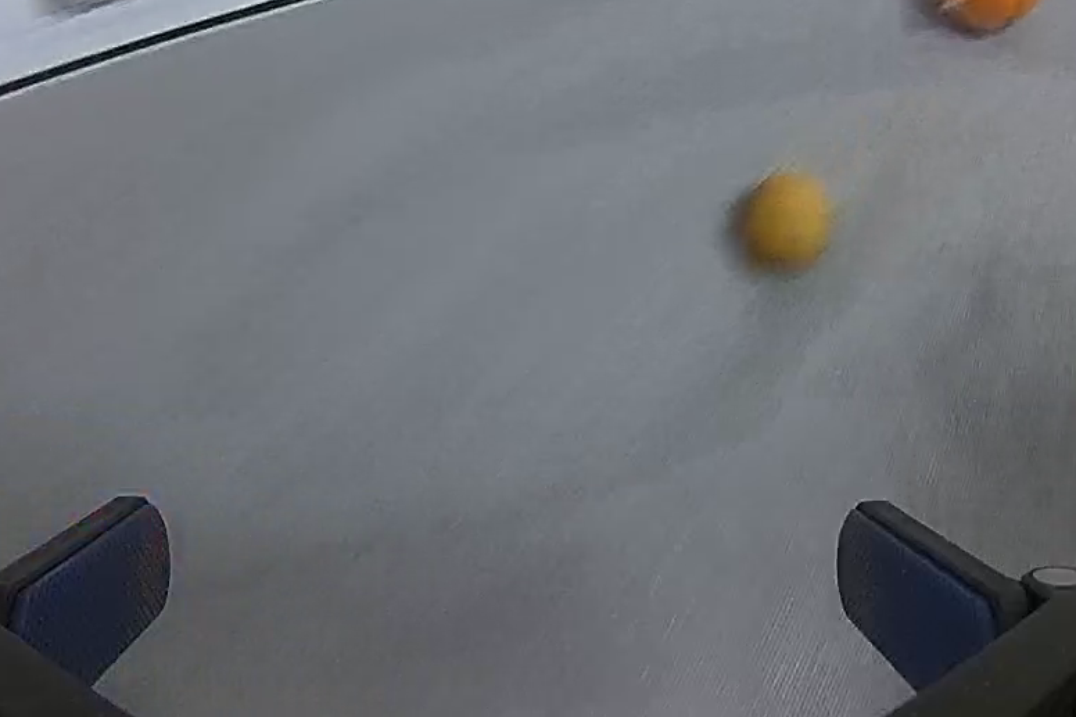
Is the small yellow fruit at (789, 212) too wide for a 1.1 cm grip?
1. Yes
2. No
1
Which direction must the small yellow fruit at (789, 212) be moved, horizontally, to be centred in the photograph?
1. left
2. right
1
